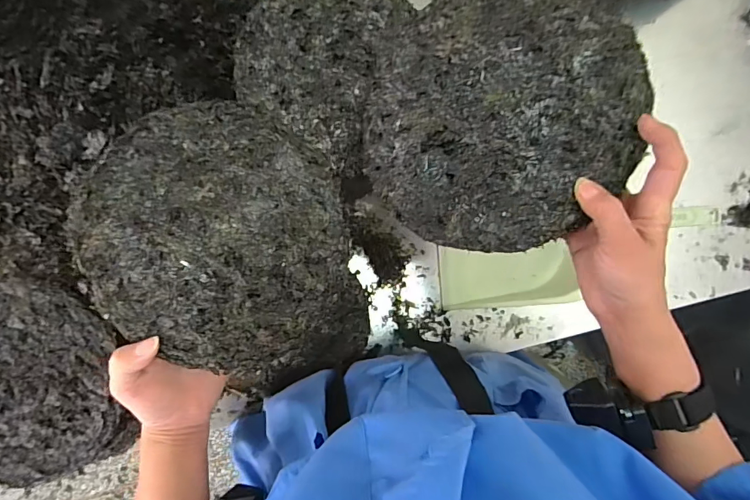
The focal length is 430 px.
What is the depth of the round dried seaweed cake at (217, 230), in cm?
32.8
